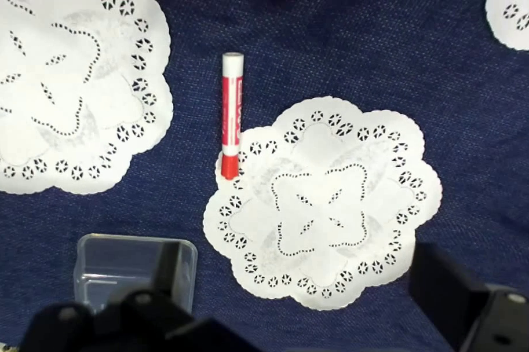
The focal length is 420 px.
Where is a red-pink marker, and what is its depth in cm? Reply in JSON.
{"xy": [233, 58], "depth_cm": 36.3}
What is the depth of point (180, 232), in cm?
46.6
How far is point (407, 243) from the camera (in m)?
0.486
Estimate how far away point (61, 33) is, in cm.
35.2
